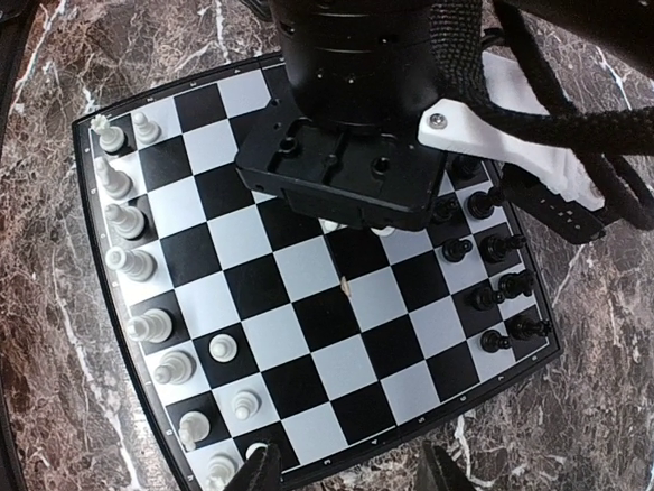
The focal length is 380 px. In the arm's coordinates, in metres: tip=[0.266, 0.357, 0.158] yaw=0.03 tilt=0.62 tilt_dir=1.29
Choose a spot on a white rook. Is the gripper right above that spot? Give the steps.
White rook: pixel (128, 221)
Going straight down, the gripper lands at: (303, 387)
Error right in the picture ≈ -0.106 m
Error up in the picture ≈ 0.095 m
Picture right, in the arm's axes = (cos(yaw), sin(yaw)) = (cos(0.03), sin(0.03)) = (1.000, 0.030)
Picture up, in the arm's axes = (-sin(yaw), cos(yaw)) = (-0.030, 1.000)
Move = error right × picture right + error up × picture up = -0.106 × (1.000, 0.030) + 0.095 × (-0.030, 1.000) = (-0.109, 0.092) m
Goal = tip + move = (0.266, 0.357) + (-0.109, 0.092) = (0.157, 0.449) m
Length of the move = √((-0.109)² + 0.092²) = 0.143 m
Lined up (within 0.02 m)? 0.143 ≥ 0.02, so no
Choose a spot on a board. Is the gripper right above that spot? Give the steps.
Board: pixel (356, 330)
Going straight down, the gripper lands at: (303, 387)
Error right in the picture ≈ 0.032 m
Error up in the picture ≈ 0.034 m
Picture right, in the arm's axes = (cos(yaw), sin(yaw)) = (cos(0.03), sin(0.03)) = (1.000, 0.030)
Picture up, in the arm's axes = (-sin(yaw), cos(yaw)) = (-0.030, 1.000)
Move = error right × picture right + error up × picture up = 0.032 × (1.000, 0.030) + 0.034 × (-0.030, 1.000) = (0.031, 0.035) m
Goal = tip + move = (0.266, 0.357) + (0.031, 0.035) = (0.297, 0.392) m
Length of the move = √(0.031² + 0.035²) = 0.047 m
Lined up (within 0.02 m)? 0.047 ≥ 0.02, so no
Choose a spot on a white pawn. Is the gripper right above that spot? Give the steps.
White pawn: pixel (148, 131)
Going straight down, the gripper lands at: (303, 387)
Error right in the picture ≈ -0.103 m
Error up in the picture ≈ 0.156 m
Picture right, in the arm's axes = (cos(yaw), sin(yaw)) = (cos(0.03), sin(0.03)) = (1.000, 0.030)
Picture up, in the arm's axes = (-sin(yaw), cos(yaw)) = (-0.030, 1.000)
Move = error right × picture right + error up × picture up = -0.103 × (1.000, 0.030) + 0.156 × (-0.030, 1.000) = (-0.108, 0.153) m
Goal = tip + move = (0.266, 0.357) + (-0.108, 0.153) = (0.158, 0.510) m
Length of the move = √((-0.108)² + 0.153²) = 0.187 m
Lined up (within 0.02 m)? 0.187 ≥ 0.02, so no
